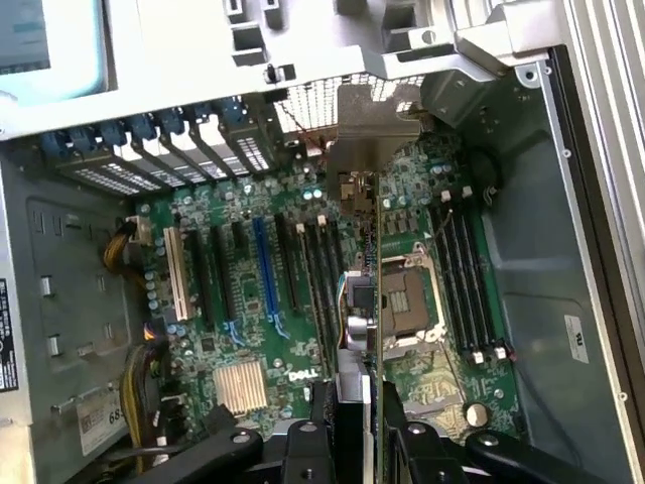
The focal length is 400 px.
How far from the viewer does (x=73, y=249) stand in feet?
0.945

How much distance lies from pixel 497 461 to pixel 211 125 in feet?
0.835

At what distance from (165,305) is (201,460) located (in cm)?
30.6

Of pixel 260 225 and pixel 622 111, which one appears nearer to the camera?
pixel 622 111

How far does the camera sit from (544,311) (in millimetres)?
292

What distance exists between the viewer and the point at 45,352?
0.796 feet

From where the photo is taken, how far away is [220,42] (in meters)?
0.414

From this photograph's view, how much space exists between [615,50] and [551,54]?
0.122 ft

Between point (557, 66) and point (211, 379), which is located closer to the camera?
point (557, 66)

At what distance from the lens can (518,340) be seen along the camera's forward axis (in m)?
0.344

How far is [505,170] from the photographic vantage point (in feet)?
1.033

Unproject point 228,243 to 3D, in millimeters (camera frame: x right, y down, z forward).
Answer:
(-89, -3, 377)

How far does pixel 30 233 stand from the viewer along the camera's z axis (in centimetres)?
24.9

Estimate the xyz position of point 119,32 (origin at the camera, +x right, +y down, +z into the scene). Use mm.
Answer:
(-216, -228, 418)

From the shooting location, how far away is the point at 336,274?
0.370 metres

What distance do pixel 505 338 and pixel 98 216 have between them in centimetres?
37.4

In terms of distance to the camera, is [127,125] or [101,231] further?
[101,231]

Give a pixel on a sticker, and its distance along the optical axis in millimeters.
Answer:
(102,418), 288 millimeters
